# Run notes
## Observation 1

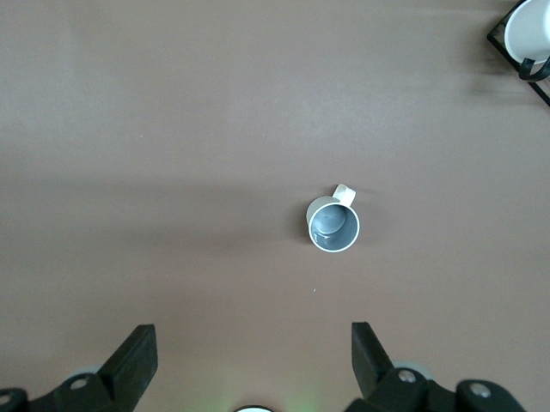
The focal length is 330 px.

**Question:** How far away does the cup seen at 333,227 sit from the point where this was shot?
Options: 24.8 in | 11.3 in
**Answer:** 24.8 in

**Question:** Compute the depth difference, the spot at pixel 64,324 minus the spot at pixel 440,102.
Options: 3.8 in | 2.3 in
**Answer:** 3.8 in

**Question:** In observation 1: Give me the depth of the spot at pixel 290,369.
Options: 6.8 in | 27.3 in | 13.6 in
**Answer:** 27.3 in

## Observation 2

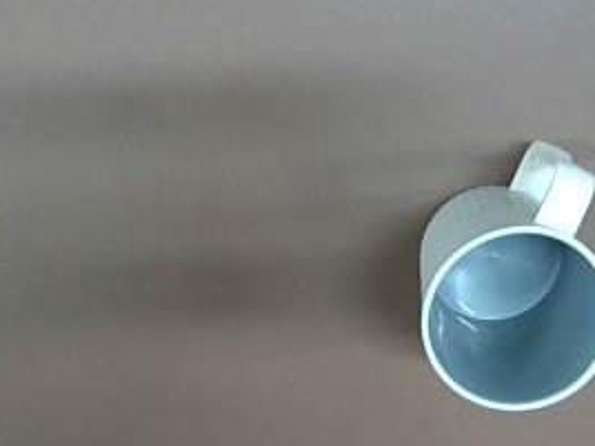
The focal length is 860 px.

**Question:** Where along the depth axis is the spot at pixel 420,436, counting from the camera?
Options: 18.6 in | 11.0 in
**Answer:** 18.6 in

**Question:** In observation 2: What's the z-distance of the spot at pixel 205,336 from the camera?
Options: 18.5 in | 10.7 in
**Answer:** 18.5 in

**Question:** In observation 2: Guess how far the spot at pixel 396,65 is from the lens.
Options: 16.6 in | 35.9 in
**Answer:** 16.6 in

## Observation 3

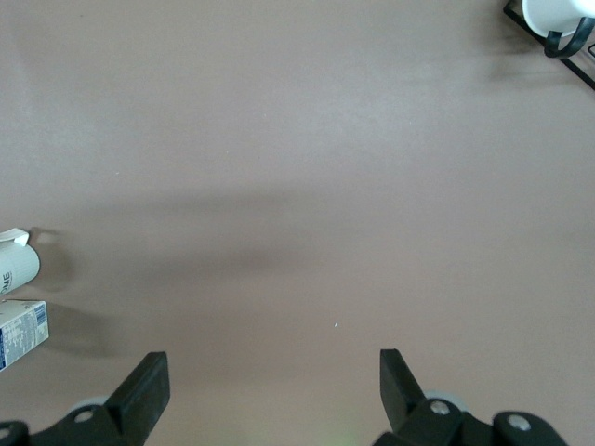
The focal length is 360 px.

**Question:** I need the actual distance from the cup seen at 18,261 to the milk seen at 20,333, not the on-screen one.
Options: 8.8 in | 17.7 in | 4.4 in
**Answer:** 4.4 in

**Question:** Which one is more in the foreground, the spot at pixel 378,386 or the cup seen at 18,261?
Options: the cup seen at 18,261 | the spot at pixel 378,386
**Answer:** the cup seen at 18,261

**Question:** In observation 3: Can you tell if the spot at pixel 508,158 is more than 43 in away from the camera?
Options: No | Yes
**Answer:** No

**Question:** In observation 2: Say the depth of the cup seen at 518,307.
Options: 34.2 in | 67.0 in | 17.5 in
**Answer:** 17.5 in

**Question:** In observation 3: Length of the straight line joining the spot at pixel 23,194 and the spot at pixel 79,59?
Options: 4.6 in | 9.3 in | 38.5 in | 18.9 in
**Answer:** 9.3 in

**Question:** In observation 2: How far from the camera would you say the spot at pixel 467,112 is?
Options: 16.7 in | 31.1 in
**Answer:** 16.7 in

